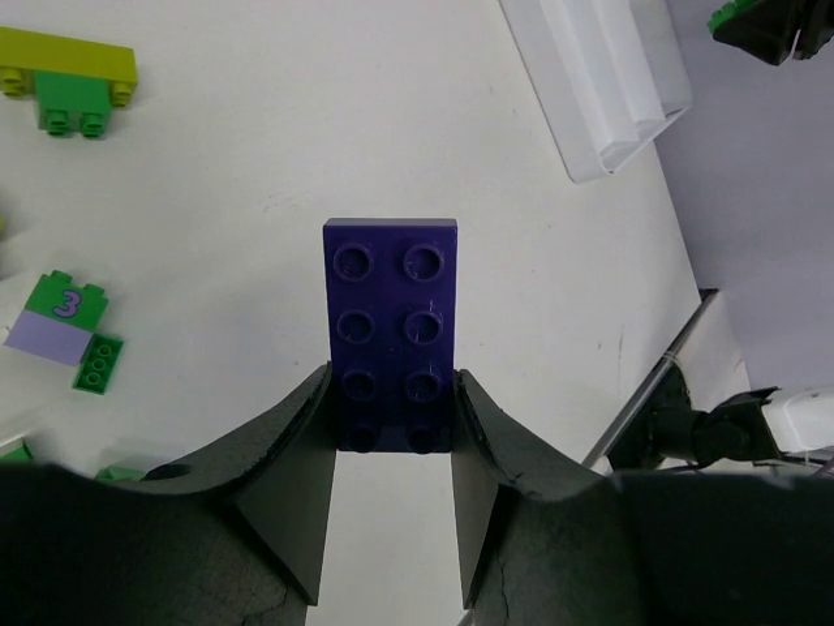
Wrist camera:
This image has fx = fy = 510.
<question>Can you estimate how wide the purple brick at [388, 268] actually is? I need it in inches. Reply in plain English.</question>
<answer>I'd put it at 1.2 in.</answer>
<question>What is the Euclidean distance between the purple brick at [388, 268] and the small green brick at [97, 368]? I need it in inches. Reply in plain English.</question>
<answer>roughly 9.5 in</answer>
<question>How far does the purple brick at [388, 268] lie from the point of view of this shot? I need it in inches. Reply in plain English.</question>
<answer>The depth is 4.7 in.</answer>
